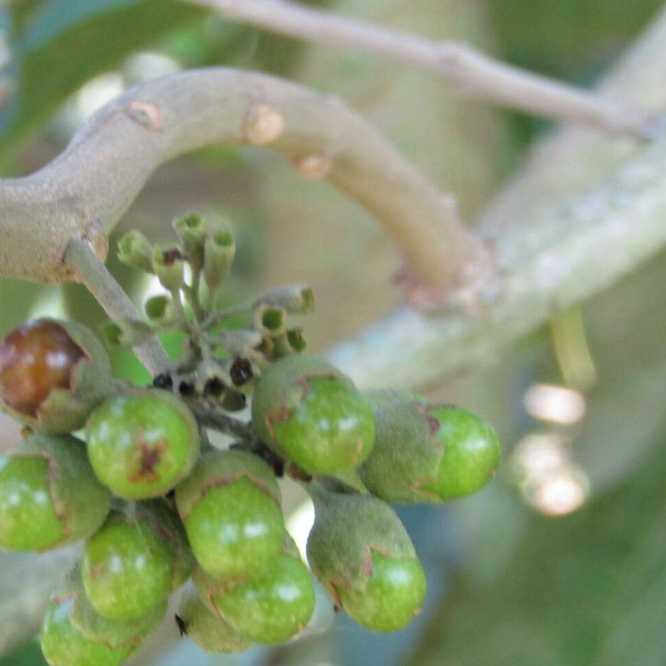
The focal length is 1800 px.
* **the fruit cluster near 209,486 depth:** 16.5 cm
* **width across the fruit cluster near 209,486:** 4.5 cm
